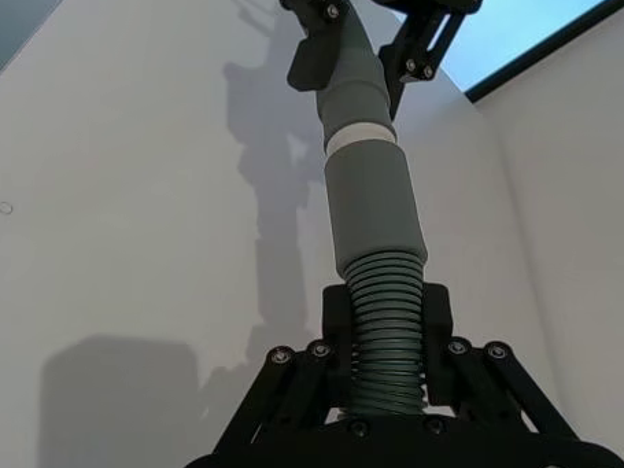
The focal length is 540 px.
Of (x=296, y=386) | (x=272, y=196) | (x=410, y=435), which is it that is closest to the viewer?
(x=410, y=435)

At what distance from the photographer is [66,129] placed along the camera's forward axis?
248 mm

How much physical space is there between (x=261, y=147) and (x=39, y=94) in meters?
0.140

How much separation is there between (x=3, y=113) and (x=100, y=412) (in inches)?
4.94

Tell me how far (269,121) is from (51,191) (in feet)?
0.574

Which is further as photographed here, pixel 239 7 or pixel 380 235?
pixel 239 7

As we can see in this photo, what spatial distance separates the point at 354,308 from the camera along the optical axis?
0.536 feet

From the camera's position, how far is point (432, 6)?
0.235 metres

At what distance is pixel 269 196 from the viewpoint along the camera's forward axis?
34.0cm

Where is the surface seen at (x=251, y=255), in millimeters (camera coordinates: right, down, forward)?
(-33, 12, 305)

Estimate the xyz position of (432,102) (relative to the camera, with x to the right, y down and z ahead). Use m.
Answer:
(0.163, -0.178, 0.715)

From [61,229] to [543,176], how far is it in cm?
73.2

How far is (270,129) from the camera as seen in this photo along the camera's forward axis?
0.372m

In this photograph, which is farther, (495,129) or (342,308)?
(495,129)

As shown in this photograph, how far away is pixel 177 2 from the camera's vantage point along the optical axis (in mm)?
351

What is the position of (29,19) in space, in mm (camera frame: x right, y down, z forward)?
(-488, -371, 978)

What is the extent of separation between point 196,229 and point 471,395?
0.179 metres

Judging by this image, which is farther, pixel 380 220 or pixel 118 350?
pixel 118 350

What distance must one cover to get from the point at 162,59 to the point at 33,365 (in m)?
0.189

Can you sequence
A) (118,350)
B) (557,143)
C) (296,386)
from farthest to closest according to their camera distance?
(557,143) → (118,350) → (296,386)

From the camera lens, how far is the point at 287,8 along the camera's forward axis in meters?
0.209

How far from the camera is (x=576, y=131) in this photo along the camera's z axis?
2.558 ft

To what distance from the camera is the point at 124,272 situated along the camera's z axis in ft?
0.784
